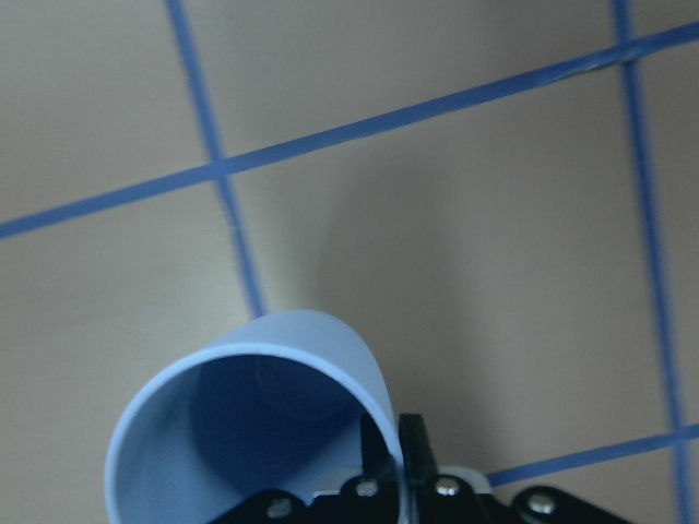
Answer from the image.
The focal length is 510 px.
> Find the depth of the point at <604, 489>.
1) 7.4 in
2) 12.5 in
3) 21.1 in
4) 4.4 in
2) 12.5 in
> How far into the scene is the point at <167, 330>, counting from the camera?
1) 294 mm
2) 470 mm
1) 294 mm
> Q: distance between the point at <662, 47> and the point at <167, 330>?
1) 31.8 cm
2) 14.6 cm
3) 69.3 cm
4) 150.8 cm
1) 31.8 cm
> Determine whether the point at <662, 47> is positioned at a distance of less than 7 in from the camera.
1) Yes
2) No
2) No
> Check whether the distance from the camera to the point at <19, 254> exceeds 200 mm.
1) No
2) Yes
2) Yes
